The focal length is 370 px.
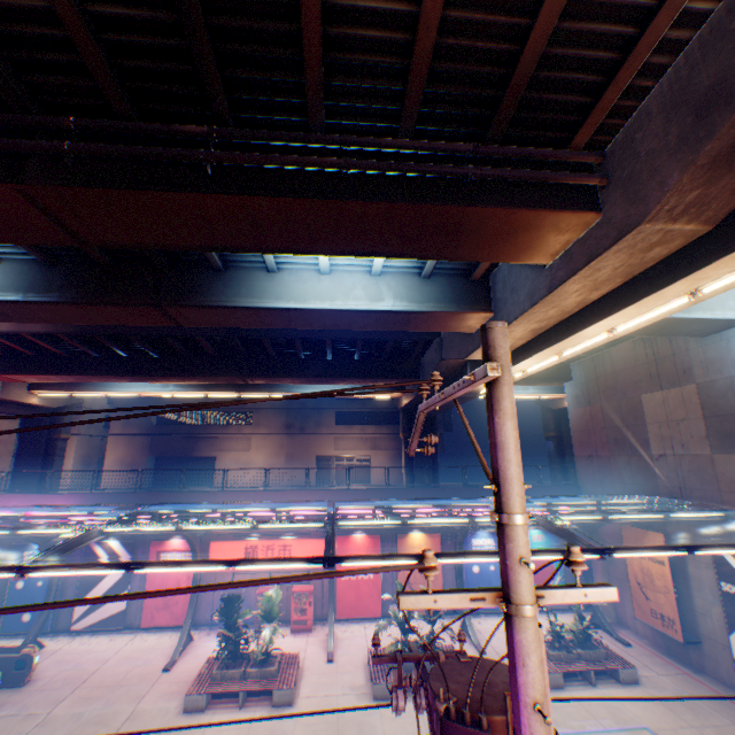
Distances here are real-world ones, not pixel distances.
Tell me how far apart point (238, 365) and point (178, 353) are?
3.74m

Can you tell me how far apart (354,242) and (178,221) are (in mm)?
3787

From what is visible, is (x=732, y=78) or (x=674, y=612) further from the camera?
(x=674, y=612)

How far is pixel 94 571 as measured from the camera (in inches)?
338

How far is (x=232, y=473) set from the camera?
136ft

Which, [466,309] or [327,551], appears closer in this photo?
[327,551]

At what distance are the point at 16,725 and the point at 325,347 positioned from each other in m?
19.4

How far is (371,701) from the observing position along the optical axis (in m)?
13.9

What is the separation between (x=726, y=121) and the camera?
17.0 ft

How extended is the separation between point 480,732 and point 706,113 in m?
8.14

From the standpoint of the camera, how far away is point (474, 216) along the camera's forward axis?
7.71 meters

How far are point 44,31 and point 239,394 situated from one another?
24.8 metres

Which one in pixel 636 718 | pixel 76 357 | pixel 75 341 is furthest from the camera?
pixel 76 357

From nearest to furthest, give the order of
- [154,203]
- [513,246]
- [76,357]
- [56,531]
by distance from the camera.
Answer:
[154,203] → [513,246] → [56,531] → [76,357]

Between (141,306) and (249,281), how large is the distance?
3.56 metres

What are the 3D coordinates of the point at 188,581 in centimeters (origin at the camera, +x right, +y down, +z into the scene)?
(-992, 1190, 2042)

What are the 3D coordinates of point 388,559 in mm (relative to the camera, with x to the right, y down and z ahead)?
(522, 4727, 9031)

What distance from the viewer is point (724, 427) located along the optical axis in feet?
48.9

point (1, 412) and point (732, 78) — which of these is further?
point (1, 412)

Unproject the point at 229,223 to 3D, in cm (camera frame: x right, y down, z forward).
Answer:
(-296, -309, 787)

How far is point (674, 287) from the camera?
306 inches

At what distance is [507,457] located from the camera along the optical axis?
8.38 ft

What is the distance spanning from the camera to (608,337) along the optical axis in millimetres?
10969
